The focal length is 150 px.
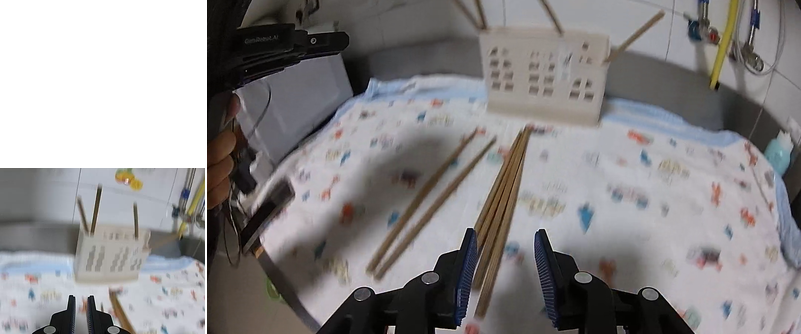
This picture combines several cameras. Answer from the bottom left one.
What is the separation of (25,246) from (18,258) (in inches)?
1.52

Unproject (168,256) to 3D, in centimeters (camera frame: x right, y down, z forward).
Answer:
(29.2, 1.9, 63.7)

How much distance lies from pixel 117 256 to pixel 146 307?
6.01 inches

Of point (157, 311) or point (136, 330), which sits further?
point (157, 311)

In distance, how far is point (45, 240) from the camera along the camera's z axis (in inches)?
15.79

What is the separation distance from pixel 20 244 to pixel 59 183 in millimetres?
197

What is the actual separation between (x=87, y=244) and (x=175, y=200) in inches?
16.17

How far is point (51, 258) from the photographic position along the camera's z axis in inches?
16.40

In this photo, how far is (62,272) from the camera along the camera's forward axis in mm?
403

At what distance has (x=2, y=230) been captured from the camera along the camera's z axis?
1.114 feet

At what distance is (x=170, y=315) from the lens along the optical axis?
0.356 meters

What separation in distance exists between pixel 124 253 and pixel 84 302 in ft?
0.492

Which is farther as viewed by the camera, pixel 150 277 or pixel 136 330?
pixel 150 277

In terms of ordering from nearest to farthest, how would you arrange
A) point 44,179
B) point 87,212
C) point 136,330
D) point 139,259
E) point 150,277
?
point 136,330
point 44,179
point 139,259
point 87,212
point 150,277

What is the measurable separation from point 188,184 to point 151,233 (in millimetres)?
242

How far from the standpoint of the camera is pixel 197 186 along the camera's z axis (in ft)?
1.662

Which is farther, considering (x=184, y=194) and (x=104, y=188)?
(x=184, y=194)

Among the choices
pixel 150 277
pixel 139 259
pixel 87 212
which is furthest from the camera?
pixel 150 277

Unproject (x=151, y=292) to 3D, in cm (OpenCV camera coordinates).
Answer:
(14.7, 11.8, 42.0)

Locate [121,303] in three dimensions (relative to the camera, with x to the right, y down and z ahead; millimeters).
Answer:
(48, 127, 360)

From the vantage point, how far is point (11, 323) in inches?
9.34

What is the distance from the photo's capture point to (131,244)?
1.161ft

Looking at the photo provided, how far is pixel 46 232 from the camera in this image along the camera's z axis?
39.1 cm
